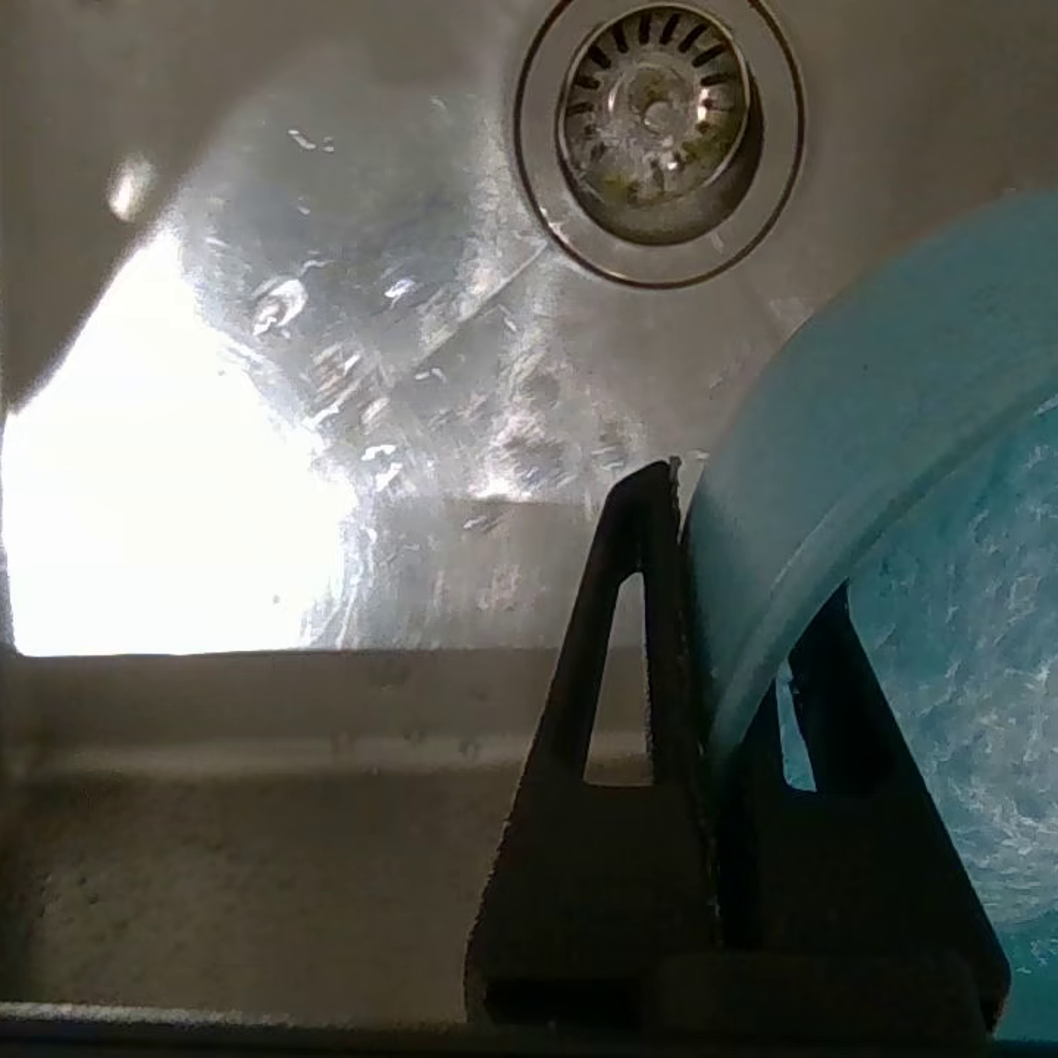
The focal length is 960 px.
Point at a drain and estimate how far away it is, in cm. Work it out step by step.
Position in the image: (660, 134)
Edges: (517, 143), (800, 143)
Span in the image = 800 - 517 = 283 px
Actual span ≈ 11.1 cm
Depth = focal length * actual span / span in the image = 960 * 11.1 / 283 = 37.7 cm
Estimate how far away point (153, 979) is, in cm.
29.5
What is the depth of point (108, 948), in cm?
30.3
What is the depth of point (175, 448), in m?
0.346
